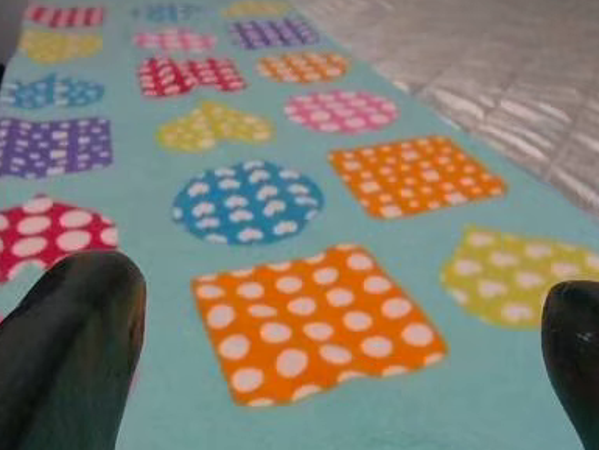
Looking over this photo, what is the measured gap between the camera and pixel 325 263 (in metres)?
0.468

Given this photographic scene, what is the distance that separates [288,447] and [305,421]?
2.0cm

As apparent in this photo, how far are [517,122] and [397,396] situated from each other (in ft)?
1.493

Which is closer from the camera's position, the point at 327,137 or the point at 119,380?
the point at 119,380

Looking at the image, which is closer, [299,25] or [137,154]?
[137,154]

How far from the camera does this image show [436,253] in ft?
1.565

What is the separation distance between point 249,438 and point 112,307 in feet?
0.853

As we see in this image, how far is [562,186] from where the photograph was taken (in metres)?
0.573

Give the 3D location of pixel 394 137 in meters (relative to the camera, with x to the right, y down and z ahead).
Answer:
(0.100, -0.091, 0.669)

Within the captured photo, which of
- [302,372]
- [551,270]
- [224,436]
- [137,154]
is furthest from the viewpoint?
[137,154]

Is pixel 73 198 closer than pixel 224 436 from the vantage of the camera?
No

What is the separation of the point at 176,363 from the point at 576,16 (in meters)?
1.036

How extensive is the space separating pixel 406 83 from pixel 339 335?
50.7 cm

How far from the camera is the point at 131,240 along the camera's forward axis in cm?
50.2

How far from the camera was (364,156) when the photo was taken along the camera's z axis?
0.632 metres

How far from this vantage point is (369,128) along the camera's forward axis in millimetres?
690

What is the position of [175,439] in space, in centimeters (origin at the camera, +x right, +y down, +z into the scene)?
(-6.5, 11.3, 32.7)

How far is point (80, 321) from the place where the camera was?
76 millimetres

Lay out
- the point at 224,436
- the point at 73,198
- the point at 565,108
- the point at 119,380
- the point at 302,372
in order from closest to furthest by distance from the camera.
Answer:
the point at 119,380 → the point at 224,436 → the point at 302,372 → the point at 73,198 → the point at 565,108

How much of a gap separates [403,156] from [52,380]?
1.919 ft

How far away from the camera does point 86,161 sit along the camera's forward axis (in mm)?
627

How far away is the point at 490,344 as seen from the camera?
38.4 cm

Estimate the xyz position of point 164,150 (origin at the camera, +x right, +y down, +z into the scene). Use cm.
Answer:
(-13.6, -7.5, 64.6)
